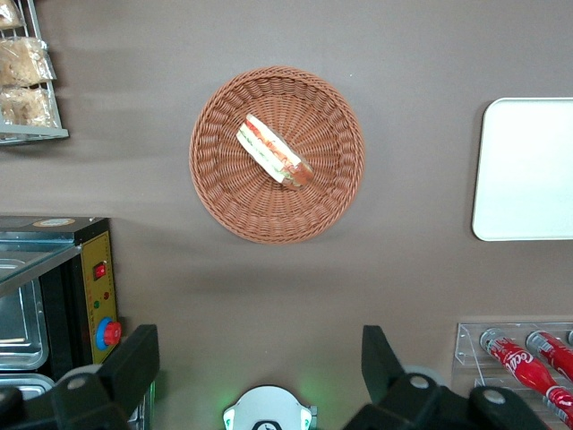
How far would my fingertips travel in a straight line to get to the sandwich @ (273, 152)? Say it as you would aloud. -> Forty centimetres
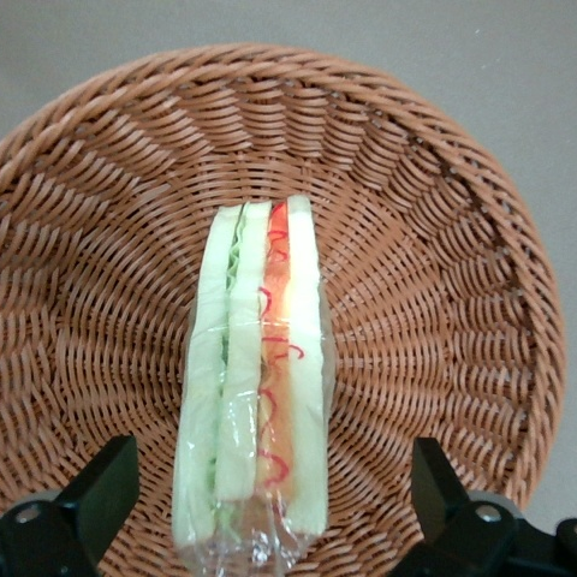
How far would my fingertips travel in a straight line to get to the basket @ (57, 289)? Say it as you would aloud. -> Fifteen centimetres
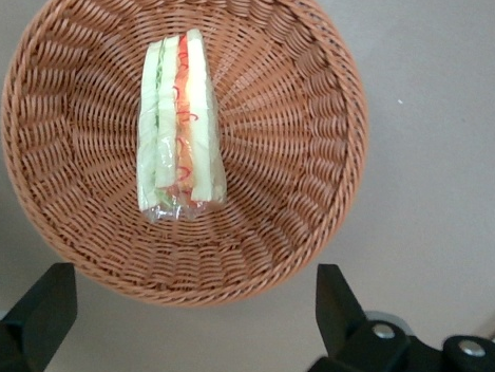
How far would my fingertips travel in a straight line to get to the basket @ (311, 91)? Say it as you would aloud. -> Twenty-two centimetres
